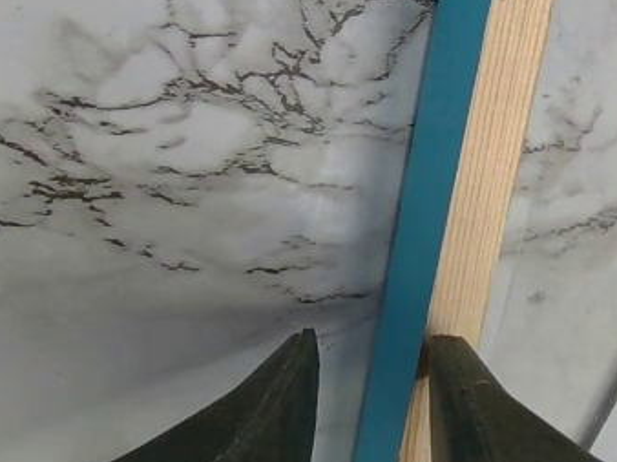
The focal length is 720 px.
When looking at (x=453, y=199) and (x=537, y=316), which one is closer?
(x=453, y=199)

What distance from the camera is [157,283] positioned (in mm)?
147

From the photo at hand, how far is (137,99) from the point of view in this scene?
0.14 m

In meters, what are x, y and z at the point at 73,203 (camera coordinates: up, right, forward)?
(0.005, -0.042, 0.137)

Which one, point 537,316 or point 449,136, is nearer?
point 449,136

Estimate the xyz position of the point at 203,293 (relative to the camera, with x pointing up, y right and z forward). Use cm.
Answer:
(-1.3, -2.1, 15.1)

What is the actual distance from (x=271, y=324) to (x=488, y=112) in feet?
0.21

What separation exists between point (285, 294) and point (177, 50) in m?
0.06

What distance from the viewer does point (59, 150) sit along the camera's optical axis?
5.23 inches

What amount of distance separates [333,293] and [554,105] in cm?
6.9

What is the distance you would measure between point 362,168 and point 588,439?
119mm

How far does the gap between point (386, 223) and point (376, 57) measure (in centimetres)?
3.6

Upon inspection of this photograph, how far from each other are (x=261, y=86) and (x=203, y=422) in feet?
0.23

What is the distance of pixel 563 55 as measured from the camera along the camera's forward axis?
162 millimetres

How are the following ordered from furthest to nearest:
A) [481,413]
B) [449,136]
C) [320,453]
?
[320,453] → [449,136] → [481,413]

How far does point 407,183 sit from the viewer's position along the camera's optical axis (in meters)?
0.15

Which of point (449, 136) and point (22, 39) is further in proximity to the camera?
point (449, 136)

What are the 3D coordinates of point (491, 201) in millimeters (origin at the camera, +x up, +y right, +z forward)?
(6, 40, 152)

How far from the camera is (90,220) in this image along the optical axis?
138 millimetres

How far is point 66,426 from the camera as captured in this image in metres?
0.15

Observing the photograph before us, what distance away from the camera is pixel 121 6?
0.13m

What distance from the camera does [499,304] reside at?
179mm

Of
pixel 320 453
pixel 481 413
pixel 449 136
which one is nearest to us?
pixel 481 413
